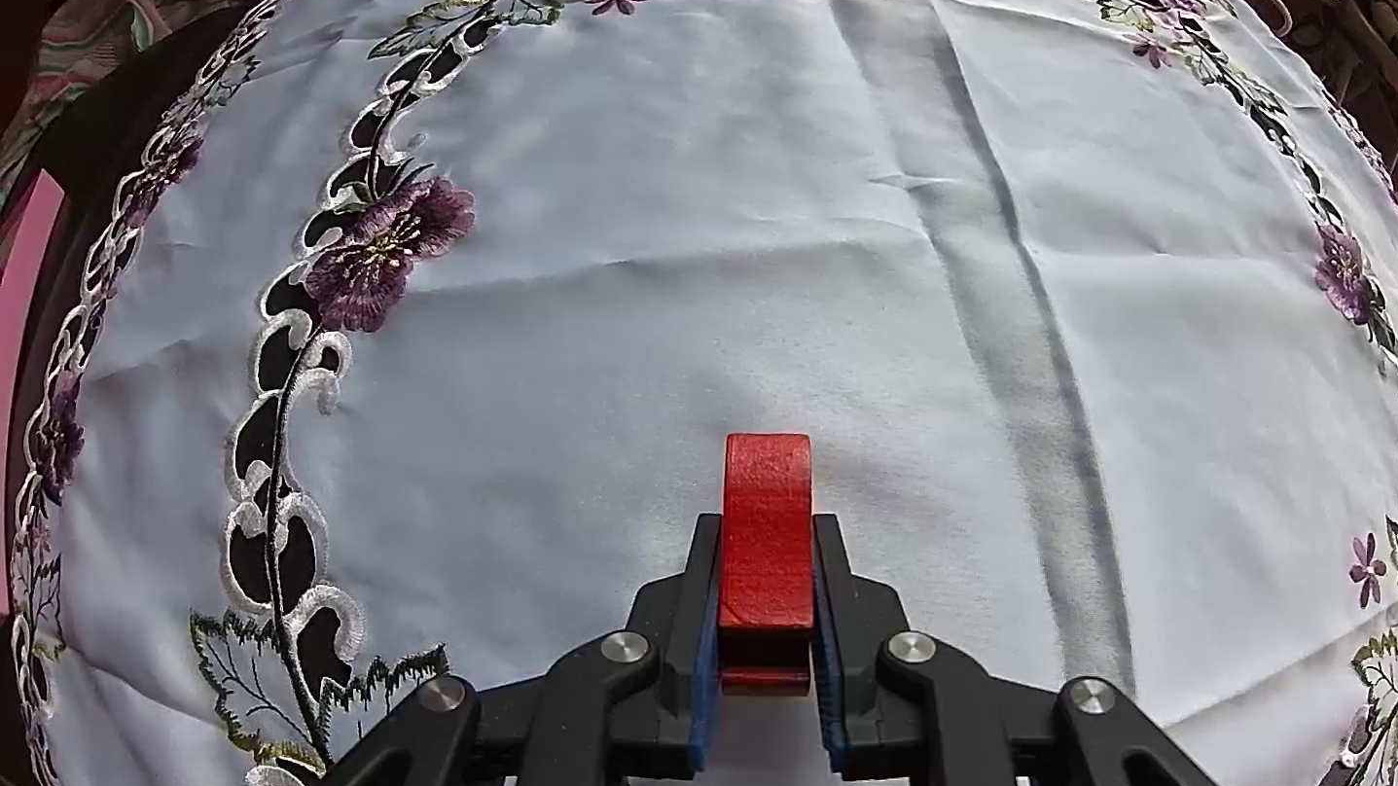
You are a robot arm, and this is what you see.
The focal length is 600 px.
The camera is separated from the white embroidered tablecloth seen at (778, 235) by 16.5cm.
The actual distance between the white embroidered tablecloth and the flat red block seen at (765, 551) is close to 9.6cm.
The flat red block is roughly 1.6cm across.
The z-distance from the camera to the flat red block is 9.8cm.
